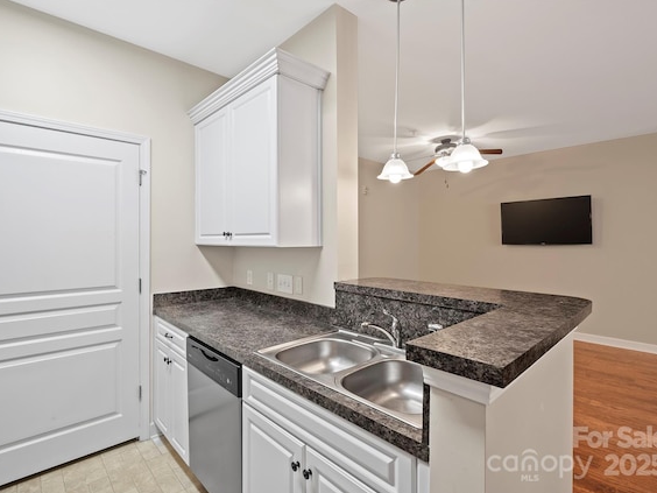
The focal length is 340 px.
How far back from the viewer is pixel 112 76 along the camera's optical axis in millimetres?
2164

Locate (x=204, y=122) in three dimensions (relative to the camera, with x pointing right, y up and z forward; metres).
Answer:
(-0.88, 0.88, 2.37)

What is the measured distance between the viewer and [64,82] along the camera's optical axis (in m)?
1.98

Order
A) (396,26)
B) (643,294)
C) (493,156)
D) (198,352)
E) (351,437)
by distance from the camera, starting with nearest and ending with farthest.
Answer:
(351,437), (198,352), (396,26), (643,294), (493,156)

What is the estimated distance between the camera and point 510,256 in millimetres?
5264

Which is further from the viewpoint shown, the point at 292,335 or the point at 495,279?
the point at 495,279

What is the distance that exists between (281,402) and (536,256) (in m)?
4.97

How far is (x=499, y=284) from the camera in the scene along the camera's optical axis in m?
5.40

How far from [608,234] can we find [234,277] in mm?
4682

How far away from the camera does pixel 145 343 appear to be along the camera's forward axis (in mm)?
2274

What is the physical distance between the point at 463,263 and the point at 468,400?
5.51 metres

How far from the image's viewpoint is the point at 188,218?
98.6 inches

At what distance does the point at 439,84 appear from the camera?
2.90m

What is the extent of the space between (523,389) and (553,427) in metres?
0.39

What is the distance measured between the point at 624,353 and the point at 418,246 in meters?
3.22

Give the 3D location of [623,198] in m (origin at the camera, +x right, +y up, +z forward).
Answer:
(3.68, 0.60, 4.31)

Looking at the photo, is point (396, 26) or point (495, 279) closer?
point (396, 26)

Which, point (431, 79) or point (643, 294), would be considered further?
point (643, 294)

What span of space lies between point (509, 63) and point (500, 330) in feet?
8.11

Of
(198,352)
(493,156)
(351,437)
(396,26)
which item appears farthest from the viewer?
(493,156)

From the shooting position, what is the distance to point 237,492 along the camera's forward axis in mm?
1476

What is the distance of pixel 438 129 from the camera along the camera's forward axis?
4.06 metres

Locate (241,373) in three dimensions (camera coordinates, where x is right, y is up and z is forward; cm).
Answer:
(-38, -55, 145)
